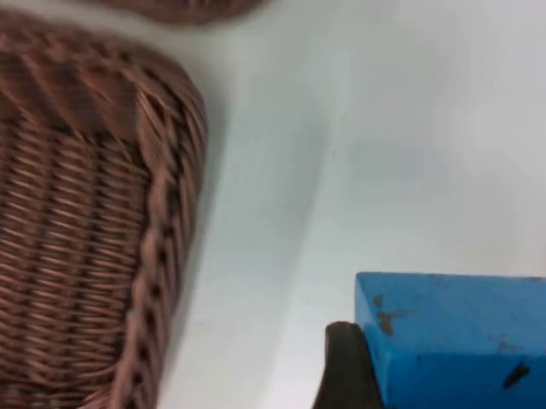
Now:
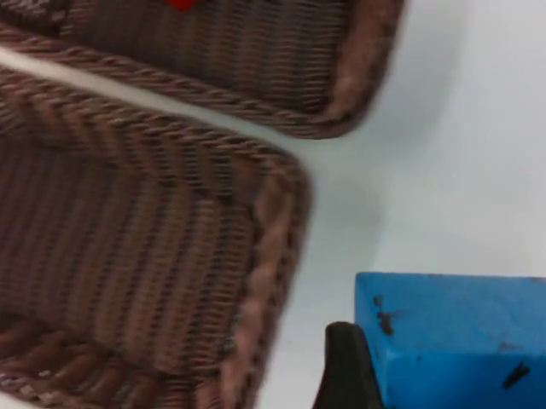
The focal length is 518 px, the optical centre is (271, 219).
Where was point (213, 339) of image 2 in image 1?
[102, 336]
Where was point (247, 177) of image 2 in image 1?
[113, 102]
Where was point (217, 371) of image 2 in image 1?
[110, 377]
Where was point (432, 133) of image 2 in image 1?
[390, 7]
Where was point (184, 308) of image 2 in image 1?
[58, 296]
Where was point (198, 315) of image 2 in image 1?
[78, 306]
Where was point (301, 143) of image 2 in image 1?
[203, 41]
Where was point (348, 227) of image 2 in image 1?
[279, 159]
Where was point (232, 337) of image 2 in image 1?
[127, 330]
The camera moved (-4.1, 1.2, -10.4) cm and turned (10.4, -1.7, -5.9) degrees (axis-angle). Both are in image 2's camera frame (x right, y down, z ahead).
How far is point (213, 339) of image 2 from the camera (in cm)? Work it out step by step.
Match in image 1: (102, 336)
Lens distortion: small
Corrected for the turn = (102, 336) rotated by (-10.4, 1.7, 5.9) degrees = (93, 420)
Disparity in x = 93 − 213 = -120 px
Pixels from centre = 93 − 271 = -178 px
Depth = (focal length × move right − pixels from centre × move ahead) ÷ disparity = (518 × (-4.1) − (-178) × (-10.4)) ÷ (-120) = (-2123.8 − 1851.2) ÷ (-120) = -3975 ÷ (-120) = 33.1 cm
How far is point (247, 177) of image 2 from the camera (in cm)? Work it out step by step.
Match in image 1: (113, 102)
Lens distortion: small
Corrected for the turn = (113, 102) rotated by (-10.4, 1.7, 5.9) degrees = (141, 184)
Disparity in x = 141 − 247 = -106 px
Pixels from centre = 141 − 271 = -130 px
Depth = (focal length × move right − pixels from centre × move ahead) ÷ disparity = (518 × (-4.1) − (-130) × (-10.4)) ÷ (-106) = (-2123.8 − 1352) ÷ (-106) = -3475.8 ÷ (-106) = 32.8 cm
